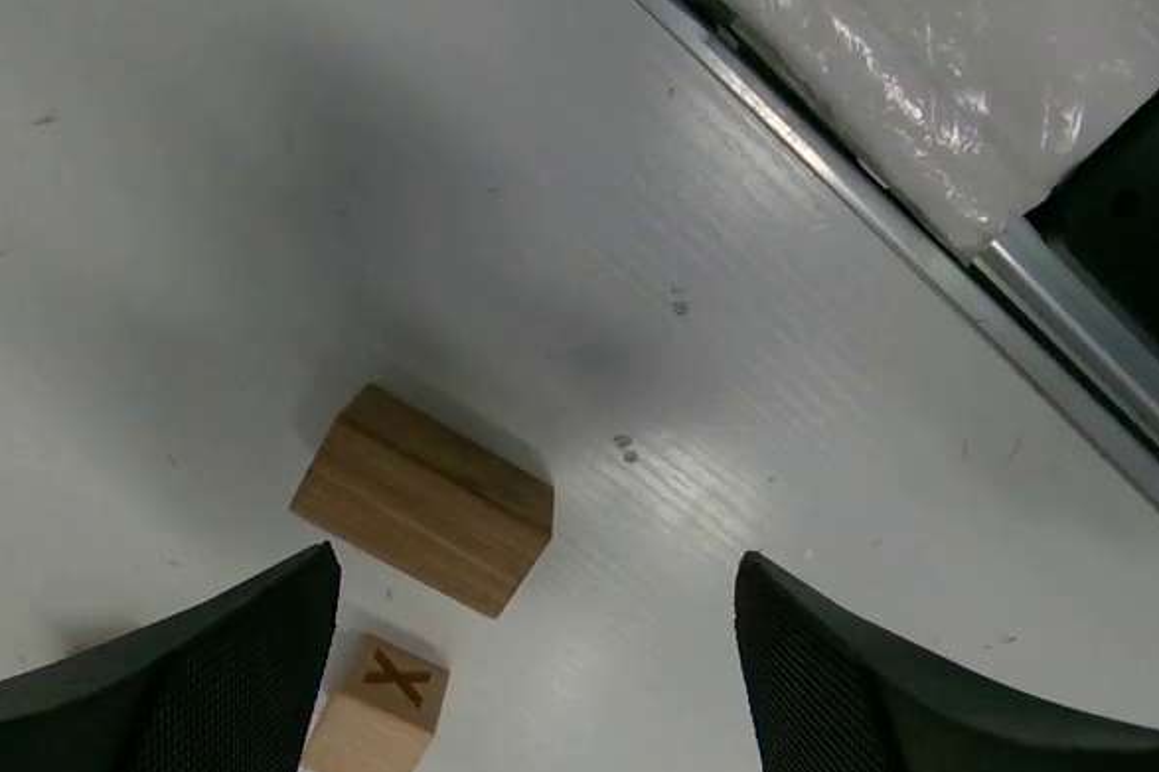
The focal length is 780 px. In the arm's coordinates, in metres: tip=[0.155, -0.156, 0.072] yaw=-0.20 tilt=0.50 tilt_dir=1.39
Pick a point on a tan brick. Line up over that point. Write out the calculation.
Tan brick: pixel (425, 500)
Spot straight below the gripper: (548, 443)
Gap right in the image ≈ -0.028 m
Gap up in the image ≈ -0.005 m
Image right, in the arm's axes = (cos(yaw), sin(yaw)) = (cos(-0.20), sin(-0.20)) = (0.980, -0.199)
Image up, in the arm's axes = (-sin(yaw), cos(yaw)) = (0.199, 0.980)
Move = gap right * image right + gap up * image up = -0.028 * (0.980, -0.199) + (-0.005) * (0.199, 0.980) = (-0.028, 0.001) m
New position = tip + move = (0.155, -0.156) + (-0.028, 0.001) = (0.127, -0.155) m
Distance to move = sqrt((-0.028)^2 + 0.001^2) = 0.028 m
Lined up to begin with (within 0.02 m)? 0.028 >= 0.02, so no
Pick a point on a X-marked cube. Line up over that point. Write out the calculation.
X-marked cube: pixel (378, 717)
Spot straight below the gripper: (548, 443)
Gap right in the image ≈ -0.045 m
Gap up in the image ≈ -0.069 m
Image right, in the arm's axes = (cos(yaw), sin(yaw)) = (cos(-0.20), sin(-0.20)) = (0.980, -0.199)
Image up, in the arm's axes = (-sin(yaw), cos(yaw)) = (0.199, 0.980)
Move = gap right * image right + gap up * image up = -0.045 * (0.980, -0.199) + (-0.069) * (0.199, 0.980) = (-0.058, -0.059) m
New position = tip + move = (0.155, -0.156) + (-0.058, -0.059) = (0.097, -0.215) m
Distance to move = sqrt((-0.058)^2 + (-0.059)^2) = 0.083 m
Lined up to begin with (within 0.02 m)? 0.083 >= 0.02, so no
